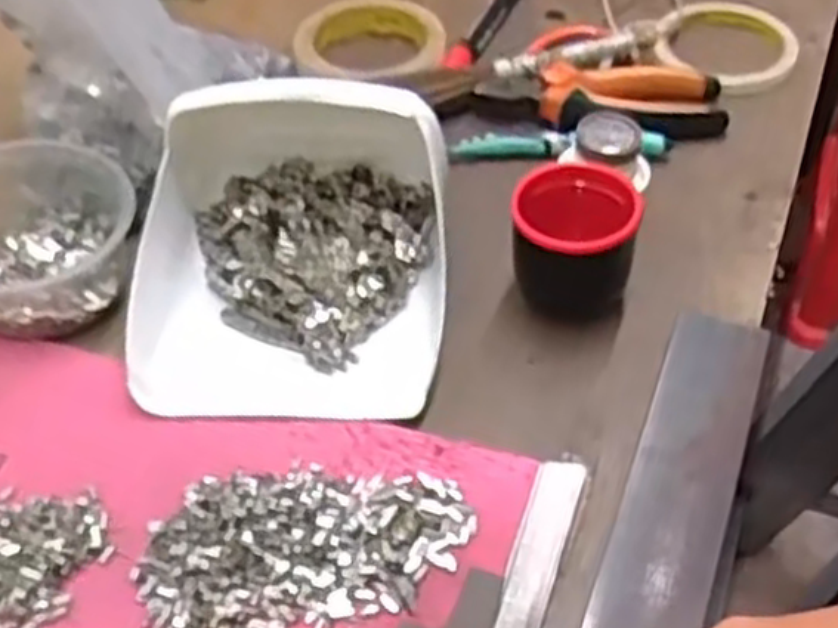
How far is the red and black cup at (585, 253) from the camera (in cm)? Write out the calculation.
Edge pixels: (577, 161), (577, 324)
Actual span ~ 8.6 cm
Span in pixels = 324 - 161 = 163 px
Focal length ~ 1060 px
Distance from the camera = focal length * actual span / span in pixels = 1060 * 8.6 / 163 = 55.9 cm
